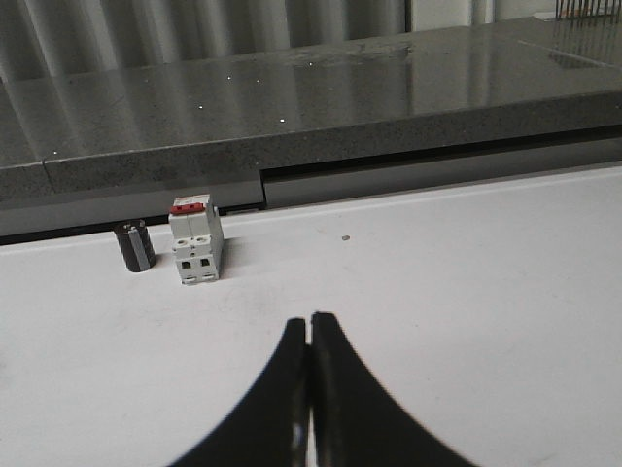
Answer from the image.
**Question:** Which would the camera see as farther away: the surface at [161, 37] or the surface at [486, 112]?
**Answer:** the surface at [161, 37]

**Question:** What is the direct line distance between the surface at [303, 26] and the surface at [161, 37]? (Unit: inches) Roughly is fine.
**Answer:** around 12 inches

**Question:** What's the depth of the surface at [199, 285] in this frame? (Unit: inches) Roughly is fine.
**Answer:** around 18 inches

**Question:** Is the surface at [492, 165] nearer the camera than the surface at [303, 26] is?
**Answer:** yes

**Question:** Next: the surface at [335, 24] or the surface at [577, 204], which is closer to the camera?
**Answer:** the surface at [577, 204]

